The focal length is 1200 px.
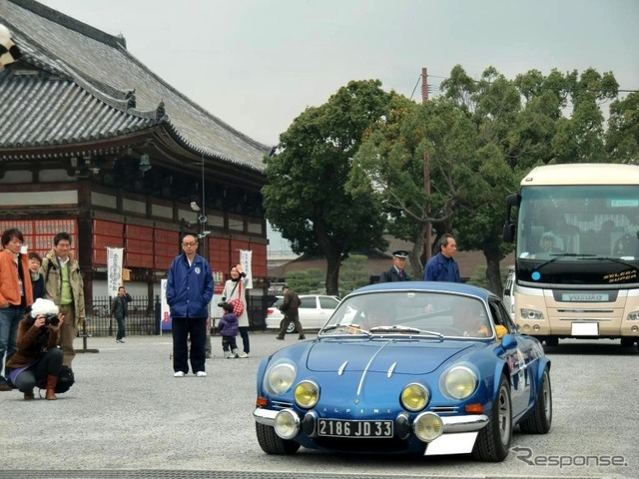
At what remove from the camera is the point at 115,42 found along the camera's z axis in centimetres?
5475

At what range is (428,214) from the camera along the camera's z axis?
4962 cm

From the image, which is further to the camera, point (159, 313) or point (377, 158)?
point (377, 158)

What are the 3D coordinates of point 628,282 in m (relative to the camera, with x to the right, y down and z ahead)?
(5.34, 0.75, 20.67)

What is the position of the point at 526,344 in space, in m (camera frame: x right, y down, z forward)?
(1.69, 0.86, 9.77)

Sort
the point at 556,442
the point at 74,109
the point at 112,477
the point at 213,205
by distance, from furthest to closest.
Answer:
the point at 213,205
the point at 74,109
the point at 556,442
the point at 112,477

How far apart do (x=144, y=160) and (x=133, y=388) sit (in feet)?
73.1

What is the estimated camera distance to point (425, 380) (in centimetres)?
782

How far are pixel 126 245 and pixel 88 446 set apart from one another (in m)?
29.1

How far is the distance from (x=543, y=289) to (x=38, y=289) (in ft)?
32.3

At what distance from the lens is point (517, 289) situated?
2142 centimetres

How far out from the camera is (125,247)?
3762 centimetres

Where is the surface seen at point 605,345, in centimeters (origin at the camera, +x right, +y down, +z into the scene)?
(621, 231, 2598)

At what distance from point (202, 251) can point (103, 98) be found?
7937 millimetres

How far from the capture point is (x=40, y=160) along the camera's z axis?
116 feet

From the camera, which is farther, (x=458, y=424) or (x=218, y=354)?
(x=218, y=354)

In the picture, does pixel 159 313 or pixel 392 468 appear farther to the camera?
pixel 159 313

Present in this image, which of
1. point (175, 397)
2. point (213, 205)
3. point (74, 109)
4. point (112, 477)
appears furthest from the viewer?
point (213, 205)

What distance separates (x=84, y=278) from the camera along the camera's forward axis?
35281 mm

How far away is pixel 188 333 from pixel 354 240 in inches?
1457

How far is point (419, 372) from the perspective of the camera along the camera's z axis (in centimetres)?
792

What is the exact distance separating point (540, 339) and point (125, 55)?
3608 cm

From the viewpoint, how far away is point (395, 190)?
156 feet
